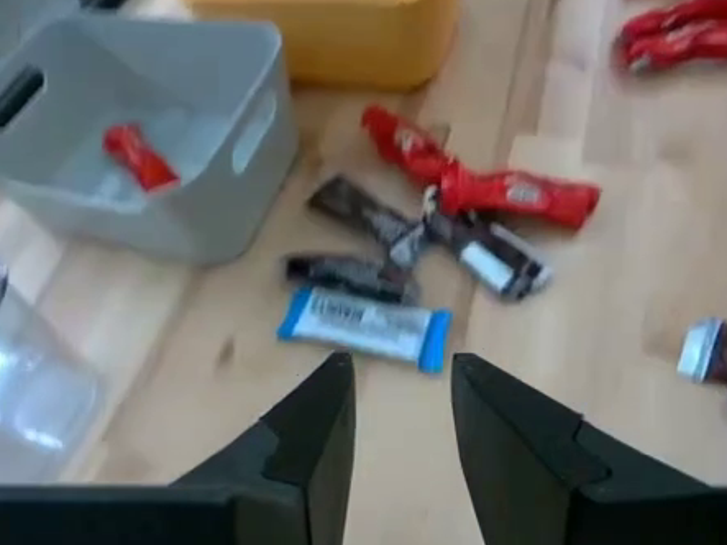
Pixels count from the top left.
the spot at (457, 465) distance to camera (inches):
9.9
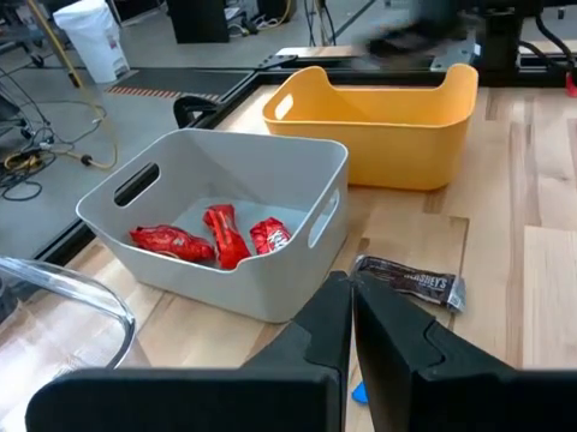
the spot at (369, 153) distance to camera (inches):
14.0
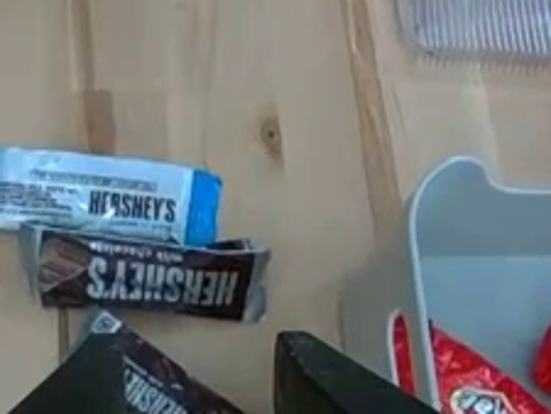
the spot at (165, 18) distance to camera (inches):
12.7
